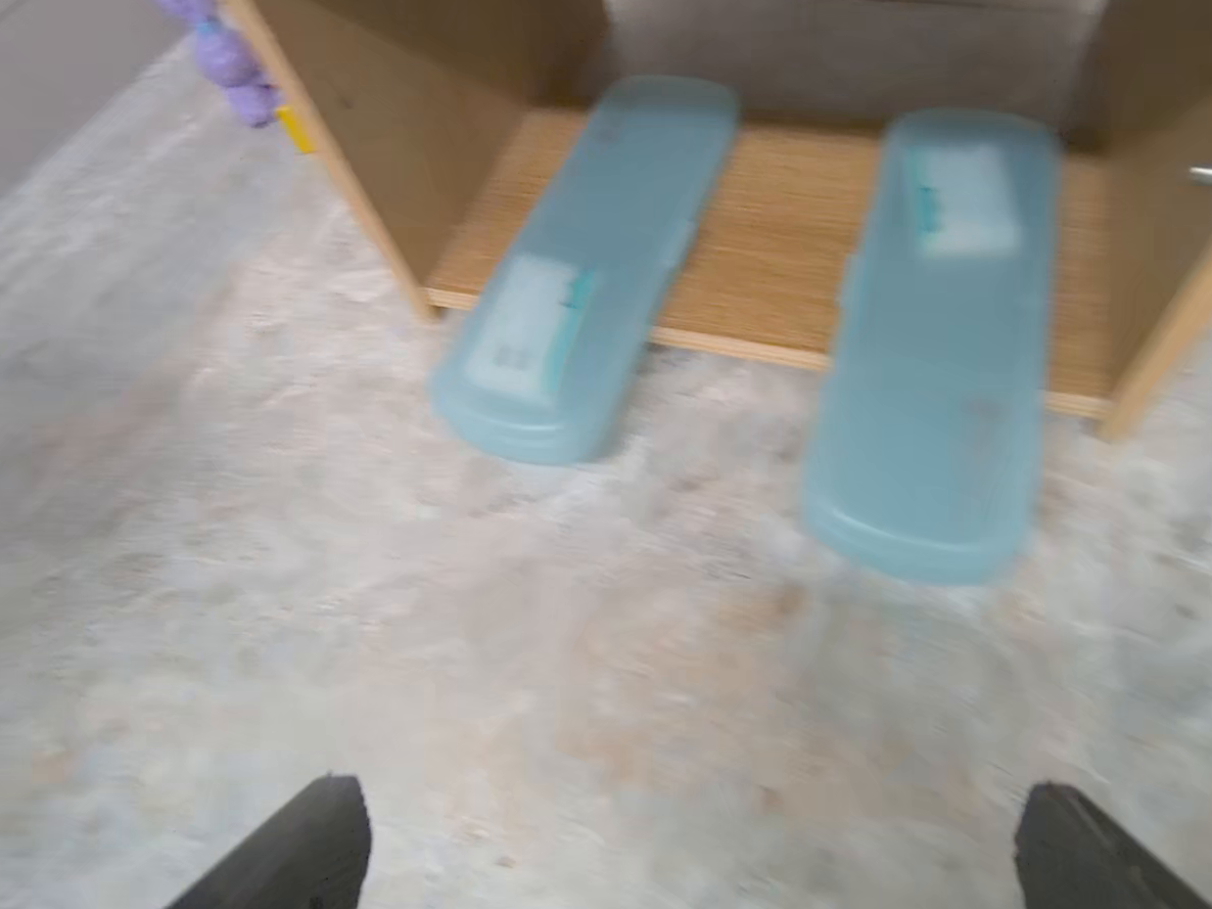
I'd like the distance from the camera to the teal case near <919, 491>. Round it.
0.23 metres

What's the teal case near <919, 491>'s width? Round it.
0.08 metres

